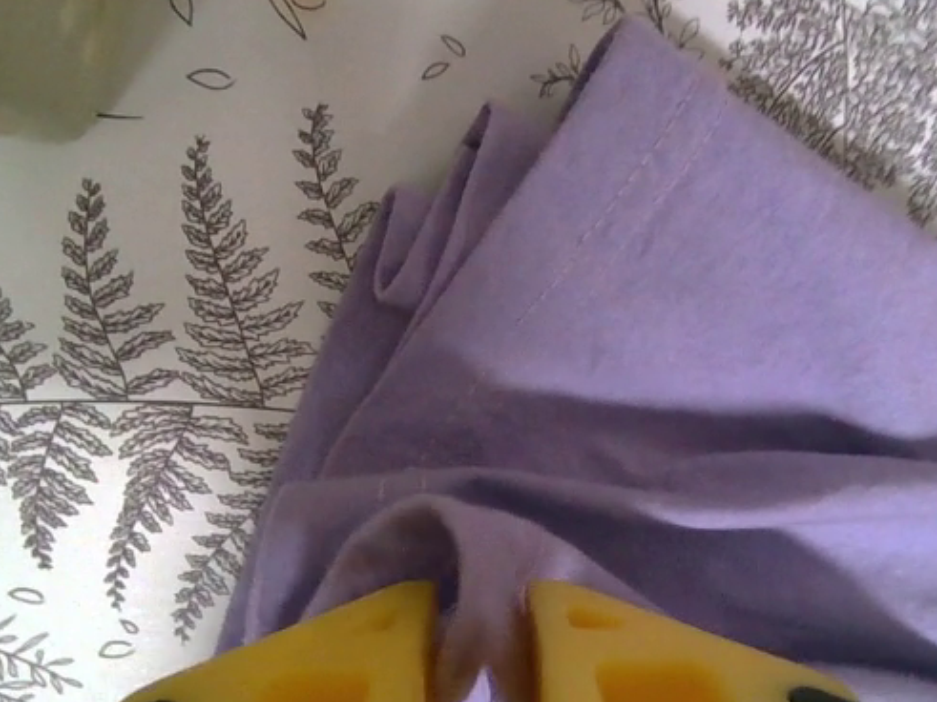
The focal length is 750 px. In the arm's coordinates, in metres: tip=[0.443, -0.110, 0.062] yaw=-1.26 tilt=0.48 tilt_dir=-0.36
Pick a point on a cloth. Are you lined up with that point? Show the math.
Cloth: at (649, 365)
Going straight down, the gripper lands at: (482, 614)
Error right in the picture ≈ 0.041 m
Error up in the picture ≈ 0.027 m
Picture right, in the arm's axes = (cos(yaw), sin(yaw)) = (cos(-1.26), sin(-1.26)) = (0.306, -0.952)
Picture up, in the arm's axes = (-sin(yaw), cos(yaw)) = (0.952, 0.306)
Move = error right × picture right + error up × picture up = 0.041 × (0.306, -0.952) + 0.027 × (0.952, 0.306) = (0.038, -0.031) m
Goal = tip + move = (0.443, -0.110) + (0.038, -0.031) = (0.481, -0.141) m
Distance to move = √(0.038² + (-0.031)²) = 0.049 m
Lined up (within 0.02 m)? 0.049 ≥ 0.02, so no
